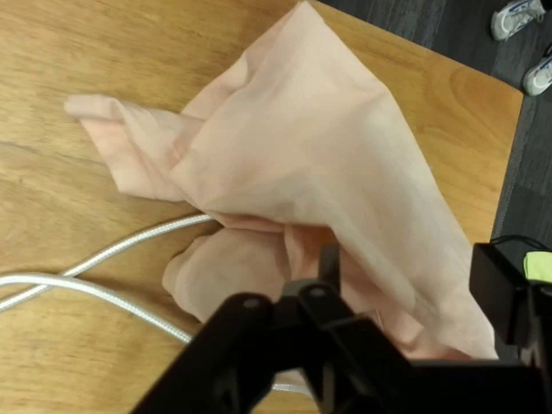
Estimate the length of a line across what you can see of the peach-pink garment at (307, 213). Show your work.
Real span ≈ 18.7 cm
Endpoints: (165, 287), (422, 155)
Apparent span = √((422 - 165)² + (287 - 155)²) = 289 px
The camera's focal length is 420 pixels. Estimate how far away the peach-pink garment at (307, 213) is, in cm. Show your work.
Depth = focal length × real span / apparent span = 420 × 18.7 / 289 = 27.2 cm
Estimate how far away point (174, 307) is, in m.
0.282
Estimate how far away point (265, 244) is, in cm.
26.4
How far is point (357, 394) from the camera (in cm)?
8.3
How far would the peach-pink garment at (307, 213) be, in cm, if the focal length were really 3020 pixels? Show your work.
Depth = focal length × real span / apparent span = 3020 × 18.7 / 289 = 195.4 cm
